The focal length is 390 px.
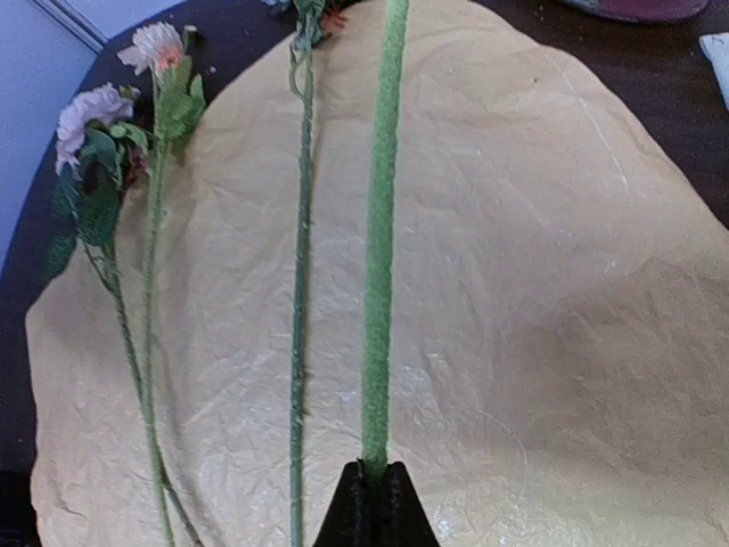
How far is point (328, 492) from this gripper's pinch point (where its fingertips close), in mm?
89

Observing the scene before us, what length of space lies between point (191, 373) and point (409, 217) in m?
0.151

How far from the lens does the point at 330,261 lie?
0.195 meters

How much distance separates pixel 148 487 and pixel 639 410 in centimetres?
26.9

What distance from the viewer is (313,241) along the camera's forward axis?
202 millimetres

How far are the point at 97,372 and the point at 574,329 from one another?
0.302m

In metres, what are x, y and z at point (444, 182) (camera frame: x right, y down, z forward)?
(0.037, -0.044, 0.188)

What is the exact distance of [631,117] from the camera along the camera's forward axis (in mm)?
162

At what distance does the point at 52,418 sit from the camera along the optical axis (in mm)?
238

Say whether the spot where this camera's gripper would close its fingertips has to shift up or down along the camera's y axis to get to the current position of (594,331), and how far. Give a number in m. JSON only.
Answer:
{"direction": "up", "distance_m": 0.029}

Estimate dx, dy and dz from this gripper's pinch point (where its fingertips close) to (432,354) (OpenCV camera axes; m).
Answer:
(0.026, -0.018, 0.075)

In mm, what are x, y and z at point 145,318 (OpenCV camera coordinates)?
(-150, 32, 227)

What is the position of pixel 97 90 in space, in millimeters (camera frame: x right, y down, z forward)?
(-216, -143, 230)

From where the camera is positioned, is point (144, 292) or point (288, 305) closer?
point (288, 305)

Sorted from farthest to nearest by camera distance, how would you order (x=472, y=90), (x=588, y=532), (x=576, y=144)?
(x=472, y=90) → (x=576, y=144) → (x=588, y=532)

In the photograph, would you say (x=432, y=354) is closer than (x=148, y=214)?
Yes

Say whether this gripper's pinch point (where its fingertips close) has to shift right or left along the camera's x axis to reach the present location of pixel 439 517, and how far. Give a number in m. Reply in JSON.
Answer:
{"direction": "right", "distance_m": 0.028}

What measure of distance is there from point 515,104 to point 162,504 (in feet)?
1.017

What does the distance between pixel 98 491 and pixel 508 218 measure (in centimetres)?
31.5

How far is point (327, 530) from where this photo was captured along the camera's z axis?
61 mm

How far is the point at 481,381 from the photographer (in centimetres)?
15.7

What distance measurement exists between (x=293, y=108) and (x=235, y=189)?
66 mm

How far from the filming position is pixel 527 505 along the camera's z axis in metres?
0.133

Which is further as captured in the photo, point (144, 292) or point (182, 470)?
point (144, 292)

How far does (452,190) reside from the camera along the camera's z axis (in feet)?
0.610

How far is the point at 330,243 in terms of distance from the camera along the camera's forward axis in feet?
0.650

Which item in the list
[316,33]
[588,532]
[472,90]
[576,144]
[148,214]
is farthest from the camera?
[148,214]
